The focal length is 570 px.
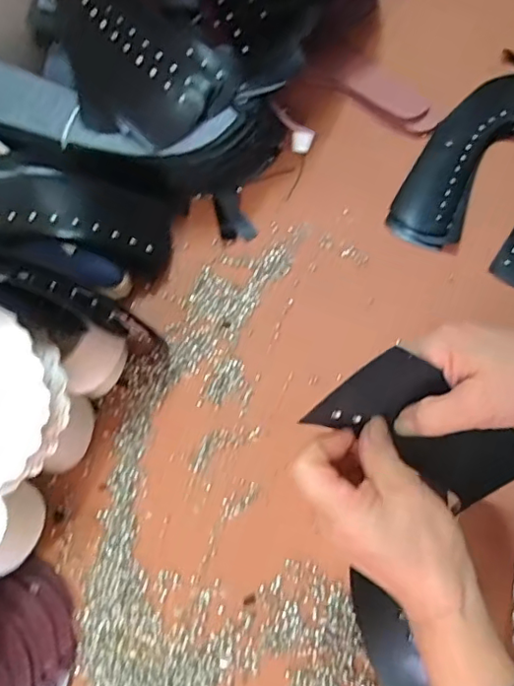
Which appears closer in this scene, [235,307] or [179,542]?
[179,542]

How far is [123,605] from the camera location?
47.6cm

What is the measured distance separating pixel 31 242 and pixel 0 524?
25.0 cm

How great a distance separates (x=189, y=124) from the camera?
1.833ft

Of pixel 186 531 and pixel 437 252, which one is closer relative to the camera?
pixel 186 531

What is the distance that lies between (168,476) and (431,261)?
0.335 metres

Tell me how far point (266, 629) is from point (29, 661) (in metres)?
0.182

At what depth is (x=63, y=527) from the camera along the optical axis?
1.676ft

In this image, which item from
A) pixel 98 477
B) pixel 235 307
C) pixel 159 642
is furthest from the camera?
pixel 235 307

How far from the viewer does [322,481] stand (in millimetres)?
297

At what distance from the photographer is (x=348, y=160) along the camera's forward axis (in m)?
0.645

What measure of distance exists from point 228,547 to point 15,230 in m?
0.336

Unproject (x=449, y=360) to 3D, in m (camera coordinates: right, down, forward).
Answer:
(0.104, 0.009, 0.295)

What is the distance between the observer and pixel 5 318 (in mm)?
428

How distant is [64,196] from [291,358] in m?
0.249

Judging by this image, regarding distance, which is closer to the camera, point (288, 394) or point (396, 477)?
point (396, 477)

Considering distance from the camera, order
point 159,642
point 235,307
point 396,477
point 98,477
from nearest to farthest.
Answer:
point 396,477 < point 159,642 < point 98,477 < point 235,307

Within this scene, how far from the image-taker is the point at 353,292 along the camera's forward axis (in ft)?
1.890

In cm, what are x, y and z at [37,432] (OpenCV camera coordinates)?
(-14.7, 6.3, 41.8)

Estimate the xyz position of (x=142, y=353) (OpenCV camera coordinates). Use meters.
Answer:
(-0.106, 0.012, 0.574)

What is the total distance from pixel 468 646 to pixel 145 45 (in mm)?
555

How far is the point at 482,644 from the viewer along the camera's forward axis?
269 millimetres

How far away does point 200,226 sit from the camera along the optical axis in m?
0.630
